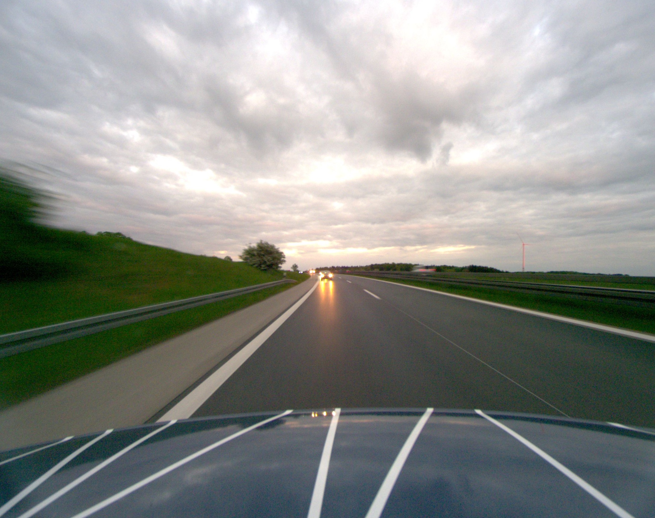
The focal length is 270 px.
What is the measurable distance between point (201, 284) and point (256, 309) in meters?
7.85

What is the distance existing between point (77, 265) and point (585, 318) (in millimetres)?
17126

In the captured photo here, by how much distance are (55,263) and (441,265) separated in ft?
129

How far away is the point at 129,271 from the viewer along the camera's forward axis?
13.7 meters

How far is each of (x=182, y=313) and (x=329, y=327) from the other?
4147 mm

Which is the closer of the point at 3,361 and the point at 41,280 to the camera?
the point at 3,361

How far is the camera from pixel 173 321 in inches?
299

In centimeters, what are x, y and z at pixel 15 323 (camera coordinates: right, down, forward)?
(-756, 158, 692)

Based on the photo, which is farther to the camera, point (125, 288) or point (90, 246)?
point (90, 246)

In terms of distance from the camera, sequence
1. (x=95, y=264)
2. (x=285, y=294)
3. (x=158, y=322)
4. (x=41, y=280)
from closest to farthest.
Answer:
1. (x=158, y=322)
2. (x=41, y=280)
3. (x=95, y=264)
4. (x=285, y=294)

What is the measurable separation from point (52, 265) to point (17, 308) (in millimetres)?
2790

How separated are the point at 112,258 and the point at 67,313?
7.70m

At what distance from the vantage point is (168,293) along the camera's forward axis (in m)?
12.8

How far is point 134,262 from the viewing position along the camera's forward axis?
1562 centimetres

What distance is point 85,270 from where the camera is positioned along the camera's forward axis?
11.4 meters

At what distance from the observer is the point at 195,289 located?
51.2ft

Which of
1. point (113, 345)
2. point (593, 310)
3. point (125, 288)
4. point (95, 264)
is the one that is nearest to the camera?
point (113, 345)

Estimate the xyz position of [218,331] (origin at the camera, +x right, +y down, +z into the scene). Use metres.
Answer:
(-3.01, 2.04, 7.69)

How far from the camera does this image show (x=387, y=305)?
1168 centimetres

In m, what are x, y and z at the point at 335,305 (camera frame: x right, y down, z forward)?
(0.38, 2.11, 12.23)

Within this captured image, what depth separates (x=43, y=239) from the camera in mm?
10696

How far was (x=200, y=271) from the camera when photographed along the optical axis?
813 inches

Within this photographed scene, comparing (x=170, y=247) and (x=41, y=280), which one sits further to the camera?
(x=170, y=247)
